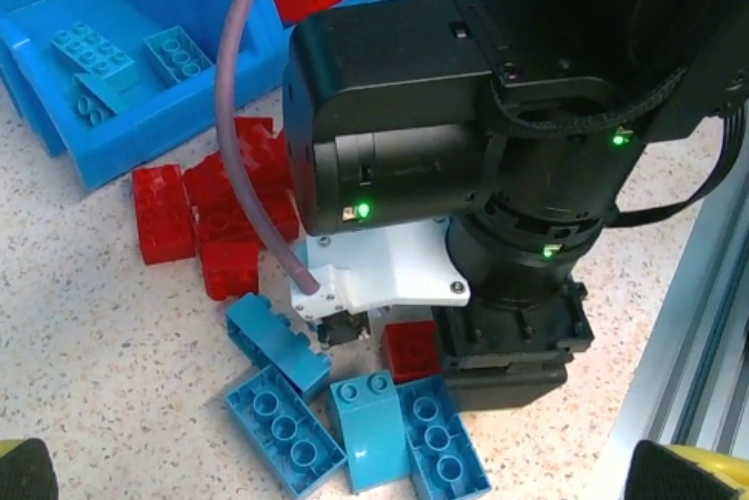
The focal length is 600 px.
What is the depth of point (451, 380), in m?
0.277
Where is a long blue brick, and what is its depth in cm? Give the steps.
Position in the image: (262, 333)
Opposite edges: (231, 304), (322, 388)
Apparent span = √((322 - 231)² + (388 - 304)²) = 124 px
Actual span ≈ 6.7 cm
Distance = focal length · actual span / apparent span = 600 · 6.7 / 124 = 32.4 cm
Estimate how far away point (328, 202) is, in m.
0.180
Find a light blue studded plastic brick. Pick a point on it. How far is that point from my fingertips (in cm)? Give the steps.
Where the fingertips would meet: pixel (340, 474), depth ≈ 9.3 cm
Light blue studded plastic brick: pixel (446, 470), depth ≈ 29.9 cm
Ahead = object depth - fingertip depth = 29.9 - 9.3 = 20.6 cm
Right of the fingertips ≈ 5.6 cm
Down from the fingertips ≈ 7.4 cm
Distance = √(ahead² + right² + down²) = √(20.6² + 5.6² + 7.4²) = 22.6 cm
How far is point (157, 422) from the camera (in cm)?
32.1
